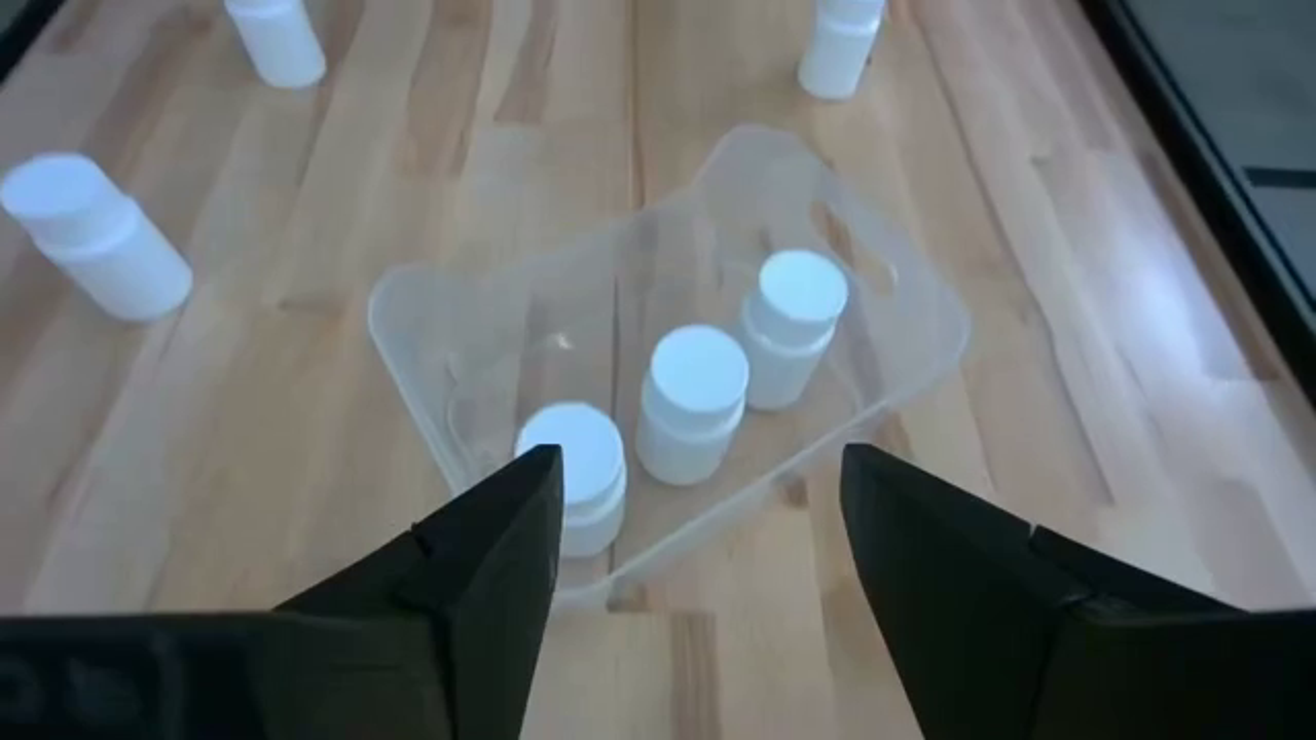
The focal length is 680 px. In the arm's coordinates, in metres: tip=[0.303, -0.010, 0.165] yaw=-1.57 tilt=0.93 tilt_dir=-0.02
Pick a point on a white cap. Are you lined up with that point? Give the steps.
White cap: pixel (796, 305)
Going straight down, the gripper lands at: (670, 665)
Gap right in the picture ≈ 0.048 m
Gap up in the picture ≈ 0.121 m
Picture right, in the arm's axes = (cos(yaw), sin(yaw)) = (cos(-1.57), sin(-1.57)) = (0.001, -1.000)
Picture up, in the arm's axes = (-sin(yaw), cos(yaw)) = (1.000, 0.001)
Move = gap right × picture right + gap up × picture up = 0.048 × (0.001, -1.000) + 0.121 × (1.000, 0.001) = (0.121, -0.048) m
Target = tip + move = (0.303, -0.010) + (0.121, -0.048) = (0.424, -0.058) m
Distance to move = √(0.121² + (-0.048)²) = 0.130 m
Lined up (within 0.02 m)? 0.130 ≥ 0.02, so no
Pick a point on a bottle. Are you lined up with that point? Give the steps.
Bottle: pixel (93, 233)
Going straight down, the gripper lands at: (670, 665)
Gap right in the picture ≈ -0.244 m
Gap up in the picture ≈ 0.153 m
Picture right, in the arm's axes = (cos(yaw), sin(yaw)) = (cos(-1.57), sin(-1.57)) = (0.001, -1.000)
Picture up, in the arm's axes = (-sin(yaw), cos(yaw)) = (1.000, 0.001)
Move = gap right × picture right + gap up × picture up = -0.244 × (0.001, -1.000) + 0.153 × (1.000, 0.001) = (0.153, 0.244) m
Target = tip + move = (0.303, -0.010) + (0.153, 0.244) = (0.456, 0.234) m
Distance to move = √(0.153² + 0.244²) = 0.288 m
Lined up (within 0.02 m)? 0.288 ≥ 0.02, so no
